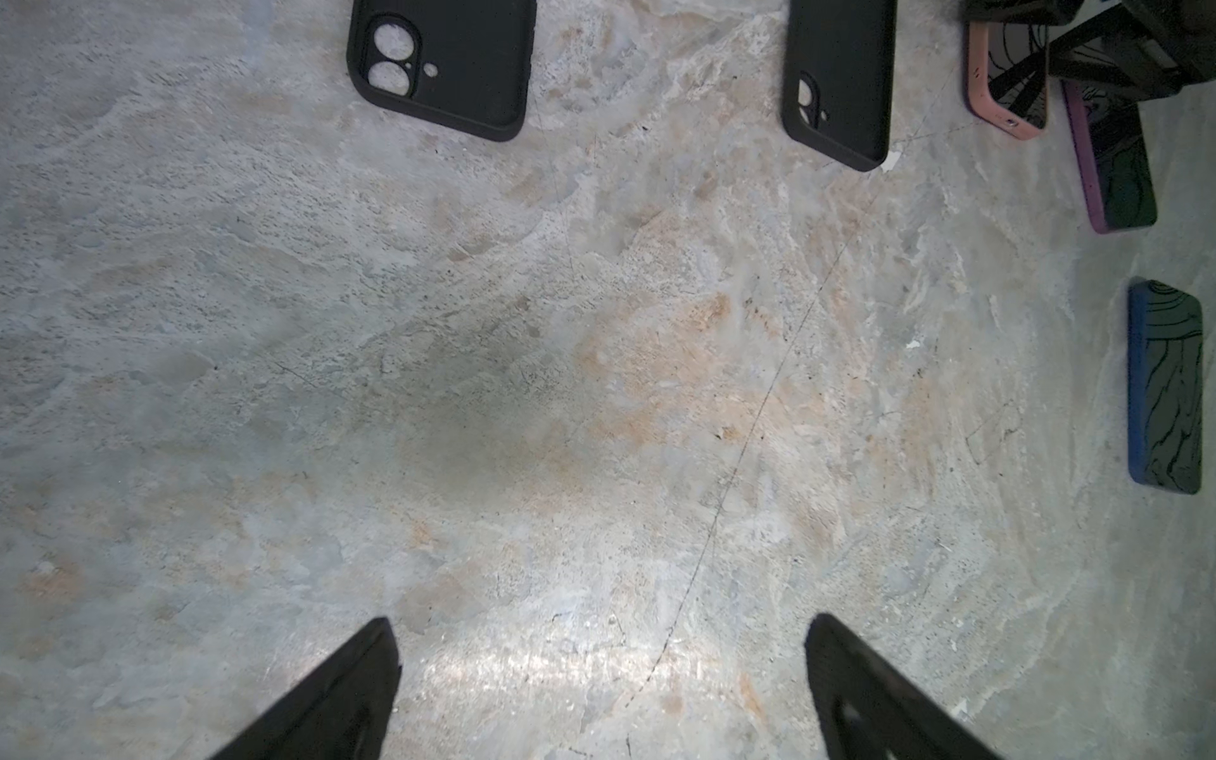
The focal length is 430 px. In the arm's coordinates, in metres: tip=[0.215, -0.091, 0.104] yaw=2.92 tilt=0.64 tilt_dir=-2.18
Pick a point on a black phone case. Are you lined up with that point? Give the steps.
Black phone case: pixel (470, 35)
Going straight down, the gripper lands at: (534, 542)
Gap right in the picture ≈ -0.032 m
Gap up in the picture ≈ 0.216 m
Picture right, in the arm's axes = (cos(yaw), sin(yaw)) = (cos(2.92), sin(2.92)) = (-0.976, 0.220)
Picture up, in the arm's axes = (-sin(yaw), cos(yaw)) = (-0.220, -0.976)
Move = gap right × picture right + gap up × picture up = -0.032 × (-0.976, 0.220) + 0.216 × (-0.220, -0.976) = (-0.016, -0.218) m
Target = tip + move = (0.215, -0.091) + (-0.016, -0.218) = (0.199, -0.309) m
Length of the move = √((-0.016)² + (-0.218)²) = 0.219 m
Lined up (within 0.02 m)? 0.219 ≥ 0.02, so no
